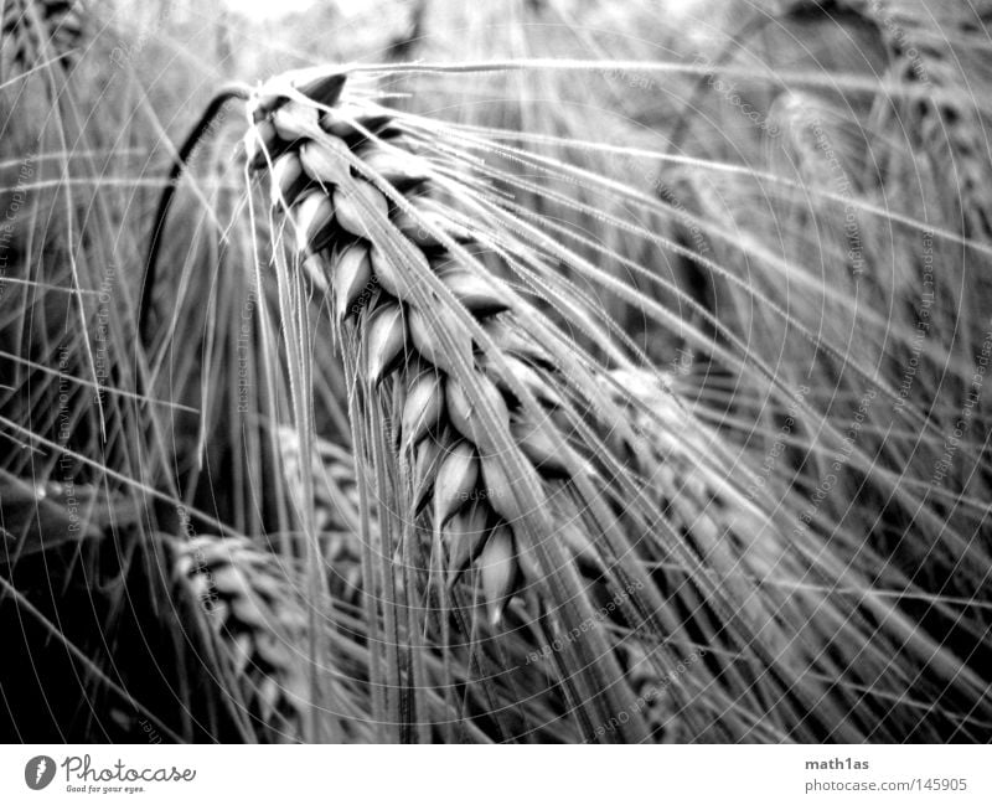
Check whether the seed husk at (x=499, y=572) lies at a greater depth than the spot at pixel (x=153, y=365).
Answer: No
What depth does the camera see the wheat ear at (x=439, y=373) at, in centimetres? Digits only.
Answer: 11.5
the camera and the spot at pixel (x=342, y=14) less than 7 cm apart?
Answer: No
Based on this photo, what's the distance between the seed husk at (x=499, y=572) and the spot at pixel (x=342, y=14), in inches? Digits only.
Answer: 3.1
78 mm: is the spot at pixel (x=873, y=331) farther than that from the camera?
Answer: Yes
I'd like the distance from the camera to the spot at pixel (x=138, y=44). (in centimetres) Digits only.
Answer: 14.3
